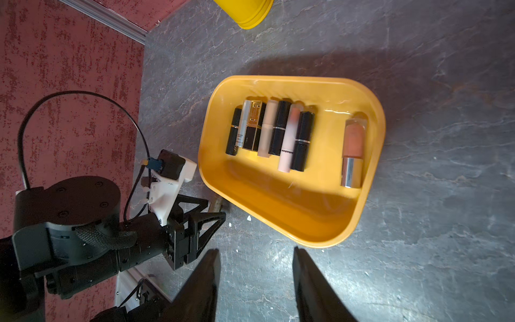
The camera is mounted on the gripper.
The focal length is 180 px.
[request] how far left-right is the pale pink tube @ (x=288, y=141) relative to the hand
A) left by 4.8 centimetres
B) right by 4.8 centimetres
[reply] B
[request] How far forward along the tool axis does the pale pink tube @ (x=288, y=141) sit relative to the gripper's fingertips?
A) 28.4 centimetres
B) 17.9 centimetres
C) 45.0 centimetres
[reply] B
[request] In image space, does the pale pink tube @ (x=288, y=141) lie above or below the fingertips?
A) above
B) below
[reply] A
